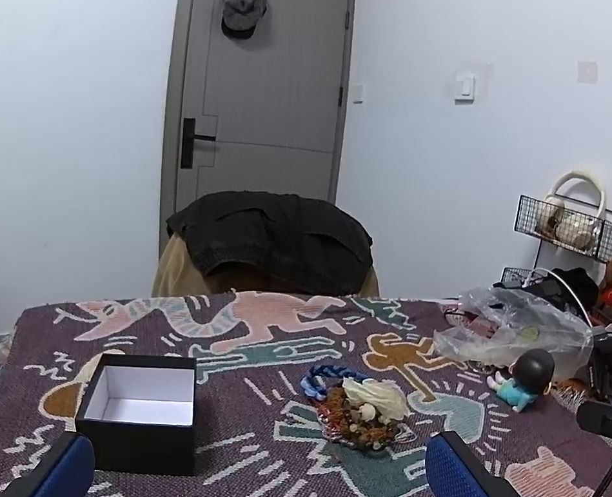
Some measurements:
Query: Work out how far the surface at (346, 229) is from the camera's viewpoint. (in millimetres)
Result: Depth: 980 millimetres.
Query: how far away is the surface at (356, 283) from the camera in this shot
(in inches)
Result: Close to 36.4 inches.
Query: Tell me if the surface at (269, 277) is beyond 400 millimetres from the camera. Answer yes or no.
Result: yes
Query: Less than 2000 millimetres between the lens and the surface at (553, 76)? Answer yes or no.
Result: yes
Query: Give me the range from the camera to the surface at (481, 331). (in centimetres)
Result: 62.4 centimetres, roughly.
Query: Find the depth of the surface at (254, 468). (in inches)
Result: Around 12.7 inches.
